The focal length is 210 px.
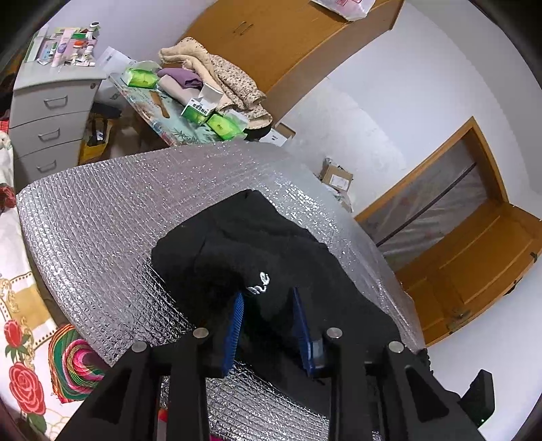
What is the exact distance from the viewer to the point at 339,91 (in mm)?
1175

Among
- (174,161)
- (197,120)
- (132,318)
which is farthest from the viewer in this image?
(197,120)

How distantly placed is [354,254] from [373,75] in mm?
1472

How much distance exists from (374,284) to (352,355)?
0.443 meters

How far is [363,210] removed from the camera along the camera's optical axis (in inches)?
58.62

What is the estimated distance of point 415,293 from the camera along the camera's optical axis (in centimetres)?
136.2

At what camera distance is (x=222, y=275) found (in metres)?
0.114

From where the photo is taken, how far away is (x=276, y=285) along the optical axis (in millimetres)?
116

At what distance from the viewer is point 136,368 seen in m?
0.049

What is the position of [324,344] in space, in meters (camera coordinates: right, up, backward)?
(0.021, -0.041, -0.072)

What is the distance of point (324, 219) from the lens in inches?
17.00

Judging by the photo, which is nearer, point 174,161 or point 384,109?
point 174,161

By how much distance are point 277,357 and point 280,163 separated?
1.463ft

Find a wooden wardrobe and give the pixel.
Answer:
(271, 40)

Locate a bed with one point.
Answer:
(24, 305)

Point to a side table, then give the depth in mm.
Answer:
(176, 115), 554 mm

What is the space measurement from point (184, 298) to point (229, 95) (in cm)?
77.8

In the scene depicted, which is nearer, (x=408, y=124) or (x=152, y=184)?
(x=152, y=184)

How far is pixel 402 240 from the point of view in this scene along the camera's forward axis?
171.9 cm

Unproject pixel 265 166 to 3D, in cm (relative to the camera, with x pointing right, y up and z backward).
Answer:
(-0.8, 14.1, -39.5)

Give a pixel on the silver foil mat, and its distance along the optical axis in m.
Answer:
[101,217], 0.117 m
